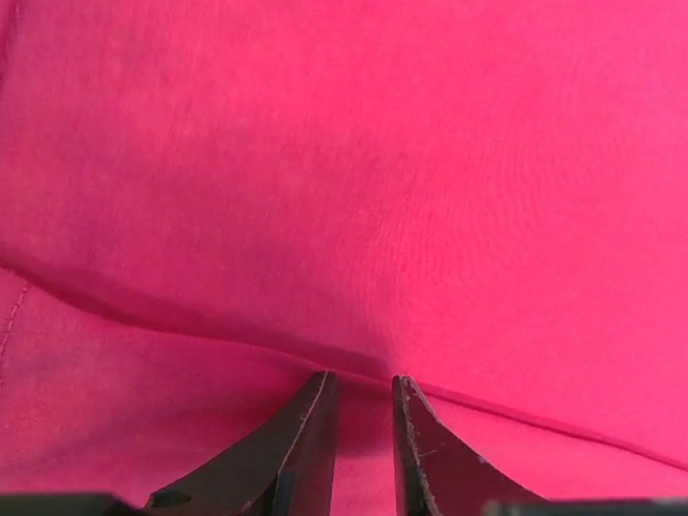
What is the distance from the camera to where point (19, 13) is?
0.114 m

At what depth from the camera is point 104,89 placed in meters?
0.121

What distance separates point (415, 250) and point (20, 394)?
0.099m

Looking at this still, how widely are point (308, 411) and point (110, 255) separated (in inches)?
2.25

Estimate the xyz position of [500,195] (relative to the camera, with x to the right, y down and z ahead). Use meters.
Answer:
(0.043, -0.017, 0.150)

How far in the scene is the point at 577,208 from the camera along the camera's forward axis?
0.158 m

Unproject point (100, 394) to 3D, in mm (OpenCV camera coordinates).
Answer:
(-57, 32, 132)

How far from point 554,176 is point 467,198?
0.027 m

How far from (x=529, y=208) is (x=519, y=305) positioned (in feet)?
0.096

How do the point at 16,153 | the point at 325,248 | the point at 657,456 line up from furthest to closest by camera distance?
the point at 657,456 > the point at 325,248 > the point at 16,153

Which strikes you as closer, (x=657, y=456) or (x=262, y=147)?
(x=262, y=147)

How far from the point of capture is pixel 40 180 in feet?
0.401

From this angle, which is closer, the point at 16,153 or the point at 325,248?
the point at 16,153

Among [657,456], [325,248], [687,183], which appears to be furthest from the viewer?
[657,456]

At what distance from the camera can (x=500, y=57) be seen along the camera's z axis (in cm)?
14.0

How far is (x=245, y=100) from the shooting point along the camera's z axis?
12.8 cm

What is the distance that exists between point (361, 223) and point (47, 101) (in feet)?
0.235

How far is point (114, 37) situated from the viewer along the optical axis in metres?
0.118

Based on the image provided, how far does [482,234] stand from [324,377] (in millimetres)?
58

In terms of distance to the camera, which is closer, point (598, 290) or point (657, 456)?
point (598, 290)

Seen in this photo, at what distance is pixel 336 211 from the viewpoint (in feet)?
0.459

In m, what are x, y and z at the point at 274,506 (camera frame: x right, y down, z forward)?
(-0.010, 0.035, 0.078)

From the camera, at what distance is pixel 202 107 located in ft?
0.413
